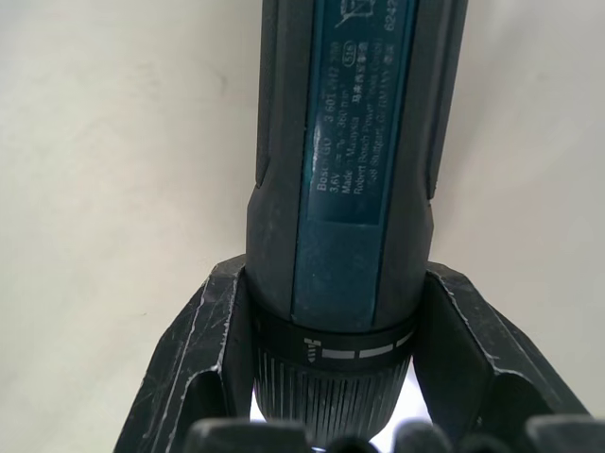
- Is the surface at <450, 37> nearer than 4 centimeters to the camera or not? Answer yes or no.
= no
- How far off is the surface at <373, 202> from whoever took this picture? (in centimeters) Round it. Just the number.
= 6
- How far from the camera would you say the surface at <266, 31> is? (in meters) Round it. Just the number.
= 0.07
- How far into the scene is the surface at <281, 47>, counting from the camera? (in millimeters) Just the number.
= 62
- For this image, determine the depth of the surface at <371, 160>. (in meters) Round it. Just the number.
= 0.06
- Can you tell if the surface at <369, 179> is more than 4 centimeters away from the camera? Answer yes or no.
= yes
